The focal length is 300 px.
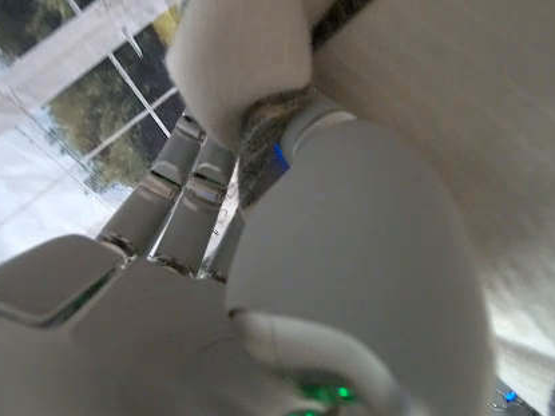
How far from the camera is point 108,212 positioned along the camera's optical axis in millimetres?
409

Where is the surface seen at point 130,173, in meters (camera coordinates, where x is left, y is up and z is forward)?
(0.209, 0.045, 0.399)

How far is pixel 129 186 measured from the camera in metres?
0.408

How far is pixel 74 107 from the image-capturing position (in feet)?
1.065

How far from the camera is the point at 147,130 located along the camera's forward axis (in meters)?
0.383

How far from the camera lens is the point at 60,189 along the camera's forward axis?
0.360 meters

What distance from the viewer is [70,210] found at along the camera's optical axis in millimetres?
379

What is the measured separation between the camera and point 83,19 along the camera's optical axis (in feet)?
0.956

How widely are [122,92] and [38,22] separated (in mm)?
97

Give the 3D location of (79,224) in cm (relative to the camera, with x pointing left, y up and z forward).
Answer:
(28.4, -2.1, 39.5)

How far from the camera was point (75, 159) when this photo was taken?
352 mm

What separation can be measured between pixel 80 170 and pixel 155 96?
133 millimetres

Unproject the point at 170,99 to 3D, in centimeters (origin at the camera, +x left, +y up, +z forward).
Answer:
(14.3, 13.2, 37.9)

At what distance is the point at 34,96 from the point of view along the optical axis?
29.9 centimetres
